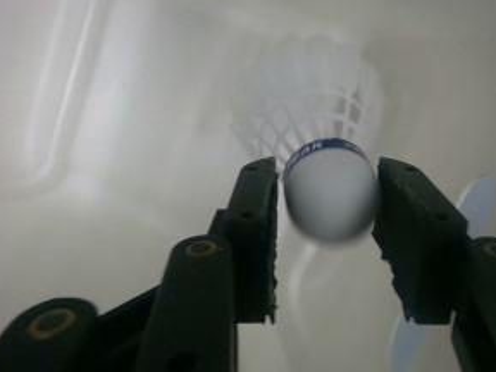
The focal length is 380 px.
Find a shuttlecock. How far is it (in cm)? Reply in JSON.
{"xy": [309, 109], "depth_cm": 22.8}
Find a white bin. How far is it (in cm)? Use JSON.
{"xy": [92, 50], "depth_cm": 24.2}
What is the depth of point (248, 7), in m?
0.22
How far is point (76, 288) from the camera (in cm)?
22.3
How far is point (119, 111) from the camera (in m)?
0.25
